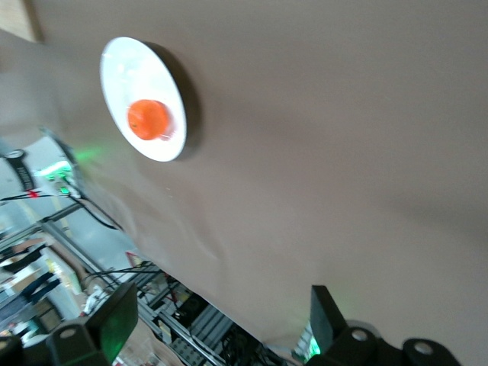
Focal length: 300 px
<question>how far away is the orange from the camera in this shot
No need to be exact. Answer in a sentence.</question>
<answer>Judging by eye, the orange is 20 in from the camera.</answer>
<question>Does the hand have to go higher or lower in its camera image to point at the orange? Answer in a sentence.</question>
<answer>To be aimed dead at the orange, I should move in my camera view up.</answer>
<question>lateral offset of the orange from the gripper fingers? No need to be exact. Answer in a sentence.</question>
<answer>The horizontal offset in the image from the tool tip to the orange is 6 in left.</answer>
